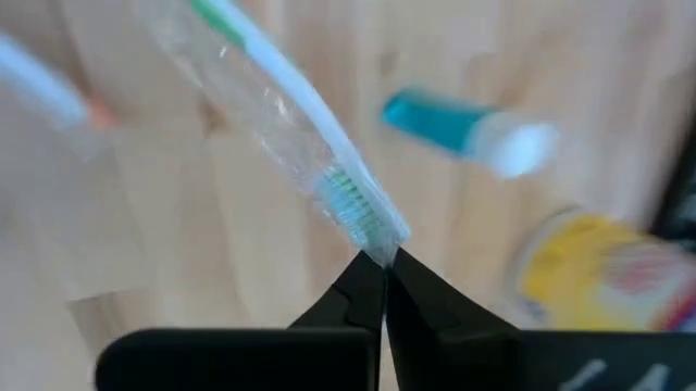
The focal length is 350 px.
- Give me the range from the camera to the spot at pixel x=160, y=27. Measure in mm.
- 154 millimetres.
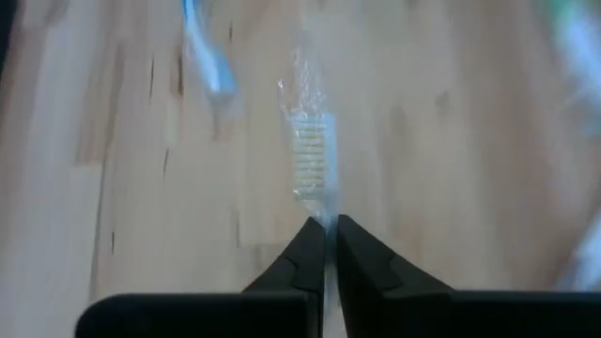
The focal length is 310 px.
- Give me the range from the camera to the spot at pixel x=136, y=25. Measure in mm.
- 219 millimetres.
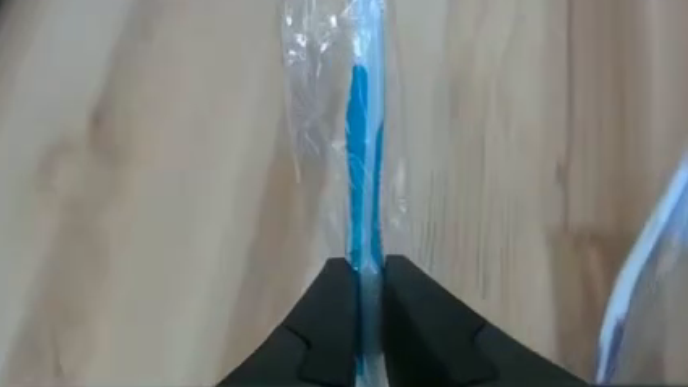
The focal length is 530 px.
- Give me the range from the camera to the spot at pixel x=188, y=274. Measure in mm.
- 227 millimetres.
